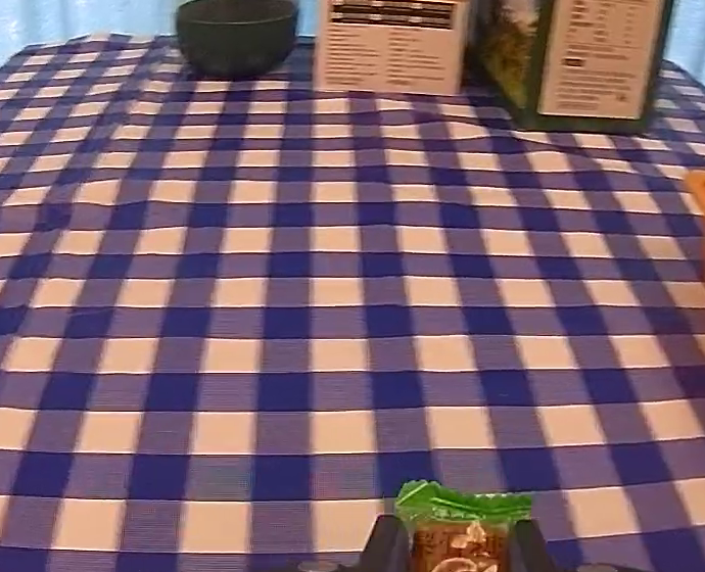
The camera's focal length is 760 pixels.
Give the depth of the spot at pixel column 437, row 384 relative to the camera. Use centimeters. Approx. 38.6 centimeters
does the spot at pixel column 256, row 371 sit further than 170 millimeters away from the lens Yep
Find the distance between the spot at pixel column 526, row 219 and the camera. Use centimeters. Approx. 52.1 centimeters
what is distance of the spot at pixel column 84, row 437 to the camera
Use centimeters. Approx. 34.9 centimeters
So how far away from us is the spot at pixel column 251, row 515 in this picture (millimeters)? Approx. 316 millimeters
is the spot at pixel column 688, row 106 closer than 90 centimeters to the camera Yep
